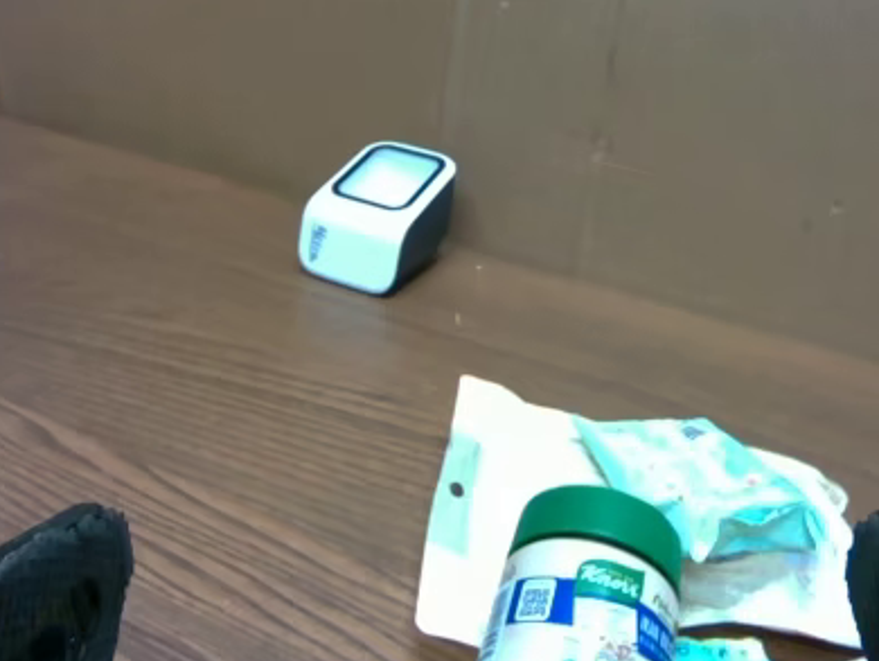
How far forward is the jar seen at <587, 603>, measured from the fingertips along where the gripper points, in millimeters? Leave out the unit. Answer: 101
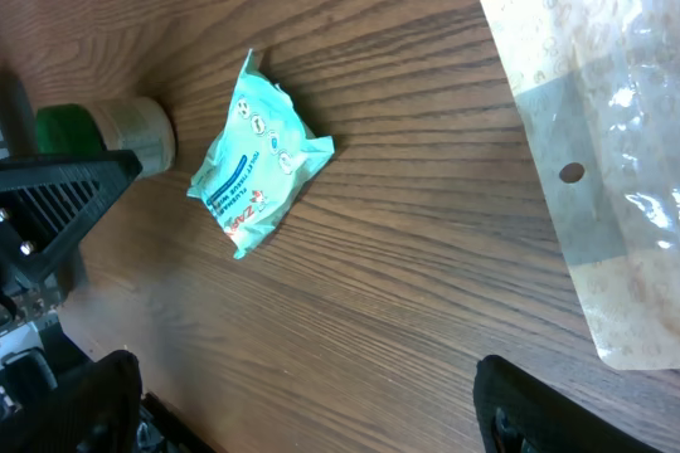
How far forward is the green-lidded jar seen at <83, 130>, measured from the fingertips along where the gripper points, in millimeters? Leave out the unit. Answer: 215
